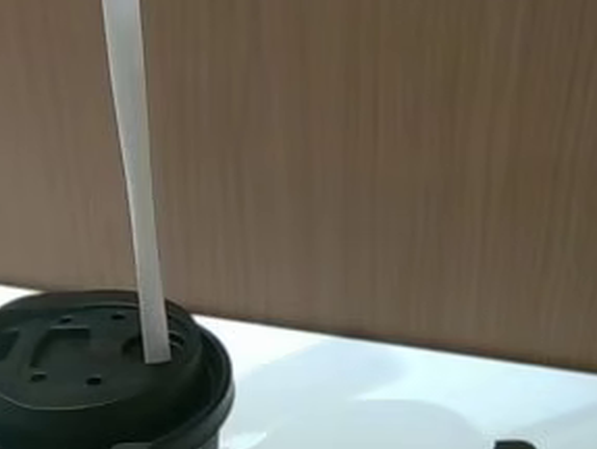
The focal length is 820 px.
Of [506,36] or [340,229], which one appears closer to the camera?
[506,36]

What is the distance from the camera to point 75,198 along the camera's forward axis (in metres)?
0.482

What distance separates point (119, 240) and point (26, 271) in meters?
0.076

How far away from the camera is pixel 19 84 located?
463mm

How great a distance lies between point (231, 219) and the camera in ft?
1.501

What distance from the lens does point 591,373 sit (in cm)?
43.2

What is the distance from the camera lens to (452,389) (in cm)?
41.2

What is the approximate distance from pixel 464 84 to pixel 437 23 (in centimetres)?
3.0

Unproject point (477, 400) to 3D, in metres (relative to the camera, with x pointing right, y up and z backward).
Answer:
(0.089, -0.088, -0.404)

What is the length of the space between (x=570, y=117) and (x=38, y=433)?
0.277m

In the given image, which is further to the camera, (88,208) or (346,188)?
(88,208)

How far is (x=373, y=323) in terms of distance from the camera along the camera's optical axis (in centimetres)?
45.8

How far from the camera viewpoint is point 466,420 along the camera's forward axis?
0.388 meters

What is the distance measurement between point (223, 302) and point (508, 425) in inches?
7.09

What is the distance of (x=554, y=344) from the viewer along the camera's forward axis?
432 millimetres

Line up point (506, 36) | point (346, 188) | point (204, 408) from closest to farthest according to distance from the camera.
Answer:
1. point (204, 408)
2. point (506, 36)
3. point (346, 188)

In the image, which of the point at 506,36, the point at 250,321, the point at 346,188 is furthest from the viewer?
the point at 250,321

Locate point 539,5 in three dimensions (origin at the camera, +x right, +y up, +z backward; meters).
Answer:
(0.105, 0.095, -0.369)

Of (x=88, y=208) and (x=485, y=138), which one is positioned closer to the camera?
(x=485, y=138)

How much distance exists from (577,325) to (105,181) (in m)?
0.271

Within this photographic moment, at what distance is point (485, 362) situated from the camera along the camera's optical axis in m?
0.436

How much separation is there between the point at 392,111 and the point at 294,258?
0.101 meters

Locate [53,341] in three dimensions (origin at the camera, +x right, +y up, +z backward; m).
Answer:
(-0.078, -0.038, -0.256)
